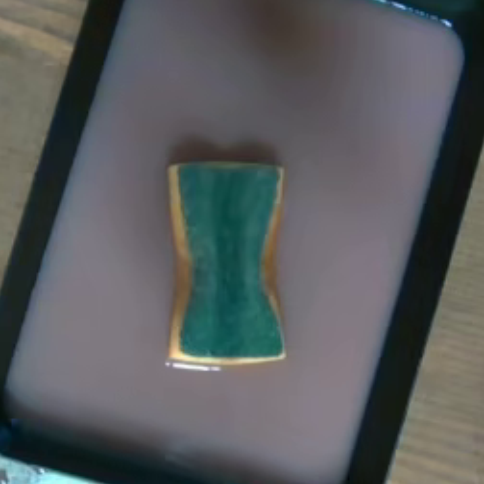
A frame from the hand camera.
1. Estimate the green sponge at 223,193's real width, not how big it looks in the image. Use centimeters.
Approximately 4.5 centimeters.
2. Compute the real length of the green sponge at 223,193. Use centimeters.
Approximately 9.1 centimeters.
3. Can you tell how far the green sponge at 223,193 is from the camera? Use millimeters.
Approximately 284 millimeters.
